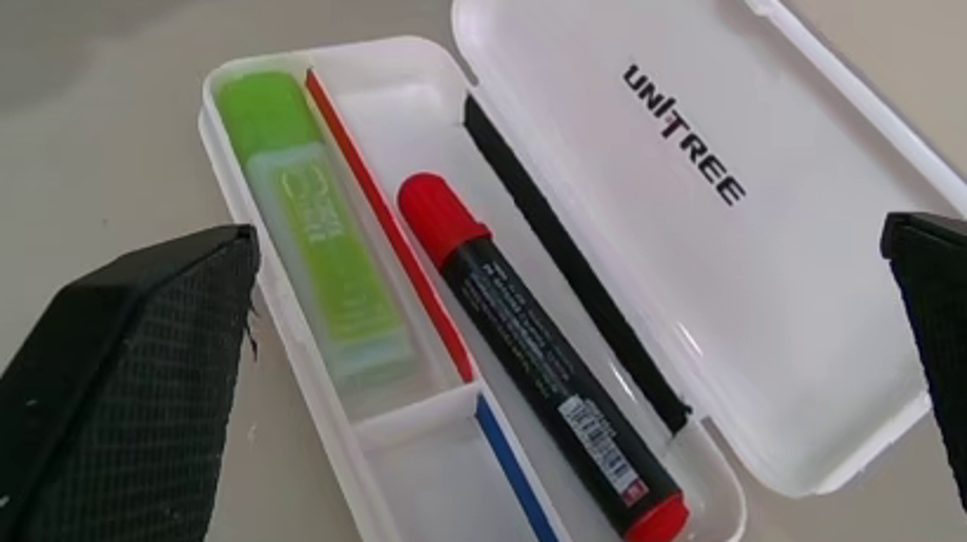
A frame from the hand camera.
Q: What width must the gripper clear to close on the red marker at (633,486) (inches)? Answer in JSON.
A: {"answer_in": 0.7}
